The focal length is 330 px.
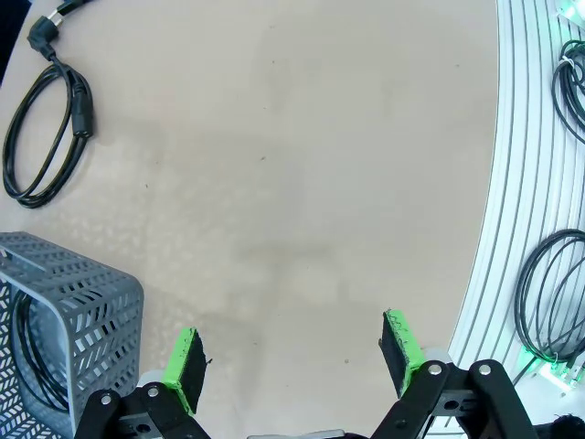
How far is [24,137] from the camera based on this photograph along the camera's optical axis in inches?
11.52

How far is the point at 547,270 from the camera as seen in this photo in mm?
408

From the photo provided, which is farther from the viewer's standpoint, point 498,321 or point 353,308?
point 498,321

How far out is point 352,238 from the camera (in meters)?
0.280

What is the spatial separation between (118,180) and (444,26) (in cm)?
35.4

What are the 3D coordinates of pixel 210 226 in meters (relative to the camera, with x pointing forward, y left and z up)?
(0.286, 0.072, -0.002)

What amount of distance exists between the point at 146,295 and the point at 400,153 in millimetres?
270

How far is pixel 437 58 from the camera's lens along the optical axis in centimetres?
26.4

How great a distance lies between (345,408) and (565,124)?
53.2 cm

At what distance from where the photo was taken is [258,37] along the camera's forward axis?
272 millimetres

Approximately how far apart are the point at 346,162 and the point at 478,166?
125 millimetres

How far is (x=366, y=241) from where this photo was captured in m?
0.280

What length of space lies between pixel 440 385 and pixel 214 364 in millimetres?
260

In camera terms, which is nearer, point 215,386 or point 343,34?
point 343,34

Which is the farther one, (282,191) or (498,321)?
(498,321)

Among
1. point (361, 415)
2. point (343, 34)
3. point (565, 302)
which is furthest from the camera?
point (565, 302)

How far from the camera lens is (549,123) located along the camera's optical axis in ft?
1.304

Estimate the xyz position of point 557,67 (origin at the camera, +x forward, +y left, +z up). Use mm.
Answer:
(385, -450, 267)

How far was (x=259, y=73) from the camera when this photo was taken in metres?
0.274

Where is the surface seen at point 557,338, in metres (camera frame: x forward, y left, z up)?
(0.408, -0.450, -0.195)

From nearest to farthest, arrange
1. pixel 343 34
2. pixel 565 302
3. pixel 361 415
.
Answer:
pixel 343 34
pixel 361 415
pixel 565 302

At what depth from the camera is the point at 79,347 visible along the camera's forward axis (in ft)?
0.616

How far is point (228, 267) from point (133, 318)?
0.106 meters
